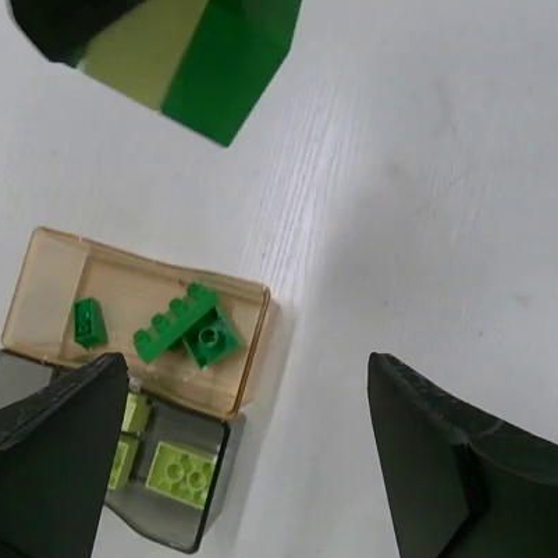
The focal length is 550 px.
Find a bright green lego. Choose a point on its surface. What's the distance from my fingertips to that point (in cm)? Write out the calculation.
Where the fingertips would meet: at (242, 365), depth: about 14.9 cm
Bright green lego: at (181, 472), depth: about 35.8 cm
Forward = object depth - fingertip depth = 35.8 - 14.9 = 20.9 cm
Right of the fingertips: about -4.9 cm
Down from the fingertips: about 9.4 cm
Straight-line distance = sqrt(forward^2 + right^2 + down^2) = sqrt(20.9^2 + (-4.9)^2 + 9.4^2) = 23.4 cm
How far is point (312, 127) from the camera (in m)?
0.39
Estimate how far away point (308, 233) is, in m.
0.38
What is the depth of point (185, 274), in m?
0.38
